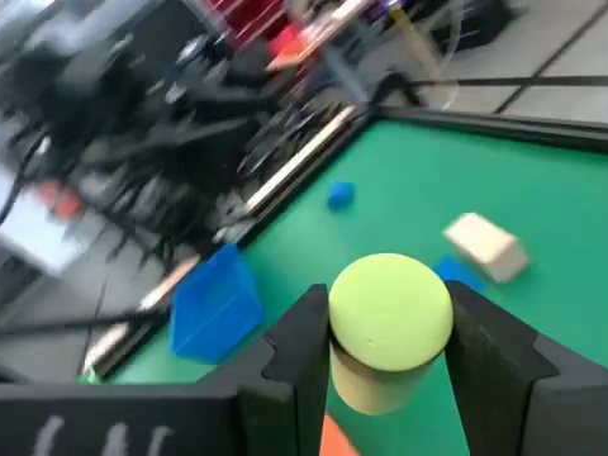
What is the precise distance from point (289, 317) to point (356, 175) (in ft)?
1.787

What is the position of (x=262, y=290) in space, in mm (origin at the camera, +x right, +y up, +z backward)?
(-54, -84, -556)

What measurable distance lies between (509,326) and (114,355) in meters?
0.755

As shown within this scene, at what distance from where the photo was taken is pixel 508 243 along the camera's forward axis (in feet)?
0.958

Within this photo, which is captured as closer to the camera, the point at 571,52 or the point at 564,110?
the point at 564,110

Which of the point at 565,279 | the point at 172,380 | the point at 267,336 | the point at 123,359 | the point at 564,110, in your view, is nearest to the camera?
the point at 267,336

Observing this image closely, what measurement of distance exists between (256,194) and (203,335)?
1.191ft

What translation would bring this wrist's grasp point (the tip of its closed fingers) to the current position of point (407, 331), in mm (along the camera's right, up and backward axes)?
(1, -2, 25)

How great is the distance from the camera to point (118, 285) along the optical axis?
3344 mm

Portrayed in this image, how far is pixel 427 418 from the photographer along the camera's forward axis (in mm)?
274

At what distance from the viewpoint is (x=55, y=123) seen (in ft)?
1.180

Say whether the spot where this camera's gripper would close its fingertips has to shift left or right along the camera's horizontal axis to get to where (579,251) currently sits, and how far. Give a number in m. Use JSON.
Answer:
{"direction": "right", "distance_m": 0.181}

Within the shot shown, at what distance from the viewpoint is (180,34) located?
3649mm

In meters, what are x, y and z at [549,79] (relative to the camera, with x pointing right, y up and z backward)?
(1.108, 0.674, -1.754)

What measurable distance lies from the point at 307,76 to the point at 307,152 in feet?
9.629

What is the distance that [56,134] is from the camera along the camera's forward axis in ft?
1.218

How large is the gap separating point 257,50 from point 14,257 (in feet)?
9.010

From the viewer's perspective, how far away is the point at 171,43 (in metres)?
3.670

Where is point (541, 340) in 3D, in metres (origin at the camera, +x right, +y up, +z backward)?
(0.042, -0.020, -0.068)

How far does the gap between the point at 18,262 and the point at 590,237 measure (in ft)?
14.502

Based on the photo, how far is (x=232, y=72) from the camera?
398 mm

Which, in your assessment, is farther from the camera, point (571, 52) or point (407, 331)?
point (571, 52)

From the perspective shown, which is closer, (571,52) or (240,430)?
(240,430)

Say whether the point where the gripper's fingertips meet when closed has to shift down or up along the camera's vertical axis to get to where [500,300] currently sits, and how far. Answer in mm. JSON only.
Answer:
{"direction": "down", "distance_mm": 36}

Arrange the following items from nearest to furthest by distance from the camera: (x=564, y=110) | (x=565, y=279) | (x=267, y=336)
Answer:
(x=267, y=336)
(x=565, y=279)
(x=564, y=110)

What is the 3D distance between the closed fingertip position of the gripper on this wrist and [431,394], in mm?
215

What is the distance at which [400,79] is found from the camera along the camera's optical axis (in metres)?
0.684
